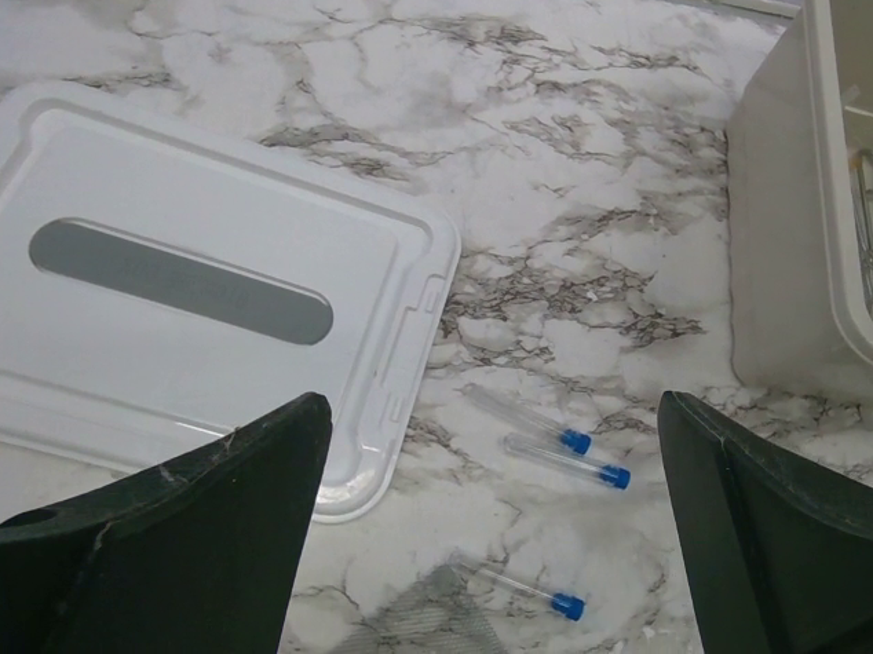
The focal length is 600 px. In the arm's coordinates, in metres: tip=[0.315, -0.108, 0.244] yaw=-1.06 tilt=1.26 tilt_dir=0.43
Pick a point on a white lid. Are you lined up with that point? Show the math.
White lid: pixel (143, 269)
Going straight down, the gripper lands at: (416, 501)
Offset right in the picture ≈ -0.167 m
Offset up in the picture ≈ 0.126 m
Picture right, in the arm's axes = (cos(yaw), sin(yaw)) = (cos(-1.06), sin(-1.06)) = (0.489, -0.872)
Picture up, in the arm's axes = (-sin(yaw), cos(yaw)) = (0.872, 0.489)
Move = offset right × picture right + offset up × picture up = -0.167 × (0.489, -0.872) + 0.126 × (0.872, 0.489) = (0.028, 0.207) m
Goal = tip + move = (0.315, -0.108) + (0.028, 0.207) = (0.343, 0.099) m
Length of the move = √(0.028² + 0.207²) = 0.209 m
Lined up (within 0.02 m)? 0.209 ≥ 0.02, so no
